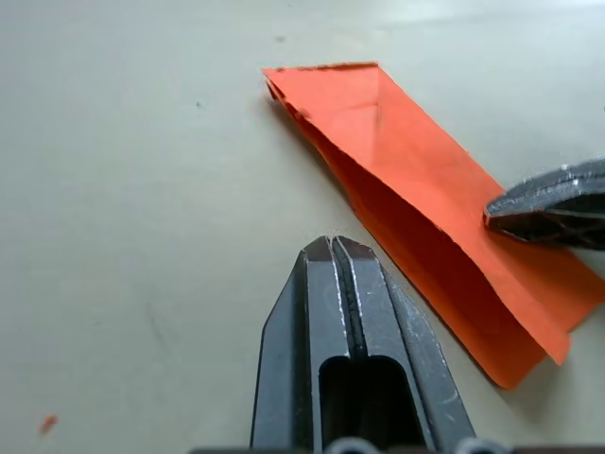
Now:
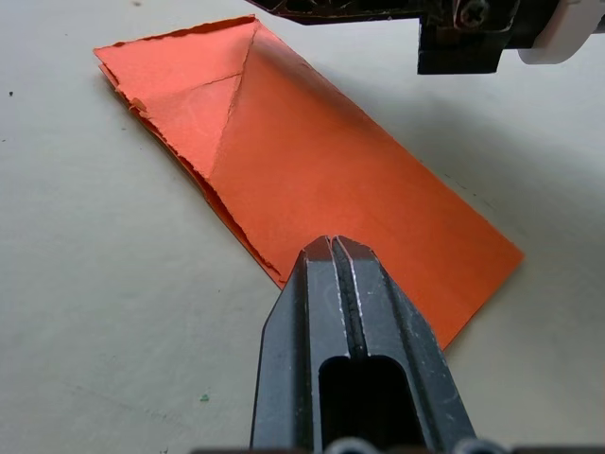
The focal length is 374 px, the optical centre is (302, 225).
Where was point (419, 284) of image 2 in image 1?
[526, 289]
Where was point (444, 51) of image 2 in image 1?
moved
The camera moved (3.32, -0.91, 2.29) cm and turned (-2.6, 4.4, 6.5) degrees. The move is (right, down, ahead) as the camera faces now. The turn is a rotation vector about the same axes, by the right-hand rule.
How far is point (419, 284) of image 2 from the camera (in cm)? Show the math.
In image 1: (526, 289)
Lens distortion: small
Corrected for the turn = (526, 289) rotated by (2.6, -4.4, -6.5) degrees = (492, 246)
Parallax in x = 492 - 419 = 73 px
Pixels from centre = 492 - 302 = 190 px
Depth = (focal length * move right - pixels from centre * move ahead) / parallax = (374 * 3.32 - 190 * 2.29) / 73 = (1241.68 - 435.1) / 73 = 806.58 / 73 = 11.0 cm
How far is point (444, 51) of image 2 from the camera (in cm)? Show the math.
In image 1: it moved, so can't triangulate
Depth: about 12.5 cm
